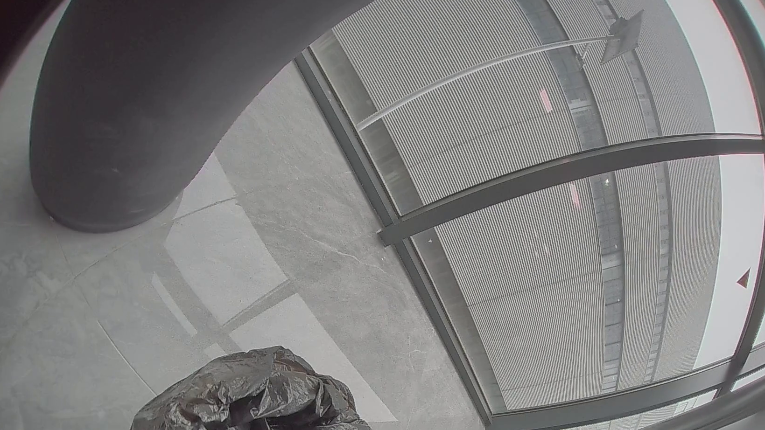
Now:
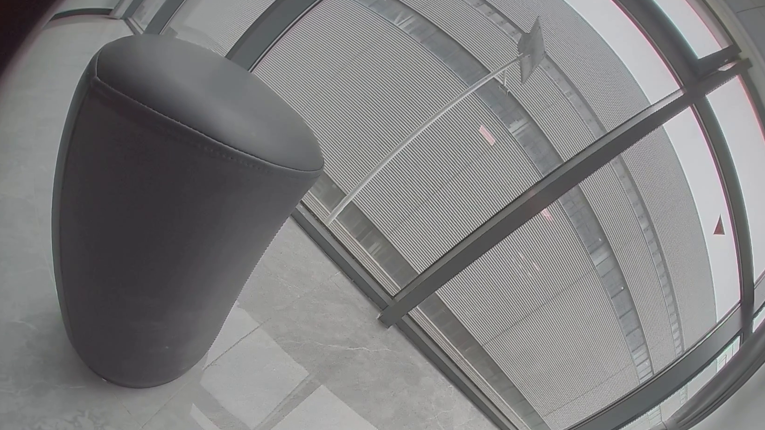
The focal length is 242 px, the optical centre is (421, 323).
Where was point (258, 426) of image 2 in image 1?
[207, 305]
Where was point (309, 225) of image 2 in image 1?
[331, 112]
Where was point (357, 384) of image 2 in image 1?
[335, 292]
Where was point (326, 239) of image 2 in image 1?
[346, 133]
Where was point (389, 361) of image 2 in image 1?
[377, 280]
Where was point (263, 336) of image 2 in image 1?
[244, 207]
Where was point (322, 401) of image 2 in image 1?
[291, 297]
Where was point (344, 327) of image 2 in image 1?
[339, 228]
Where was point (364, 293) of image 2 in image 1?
[371, 202]
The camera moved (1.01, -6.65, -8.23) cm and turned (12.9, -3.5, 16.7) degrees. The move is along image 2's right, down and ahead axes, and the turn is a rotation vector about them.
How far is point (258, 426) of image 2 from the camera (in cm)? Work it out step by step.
Match in image 1: (207, 305)
Lens distortion: too large to triangulate
Depth: about 41.4 cm
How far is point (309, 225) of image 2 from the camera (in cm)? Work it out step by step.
Match in image 1: (331, 112)
Lens distortion: too large to triangulate
Depth: about 96.0 cm
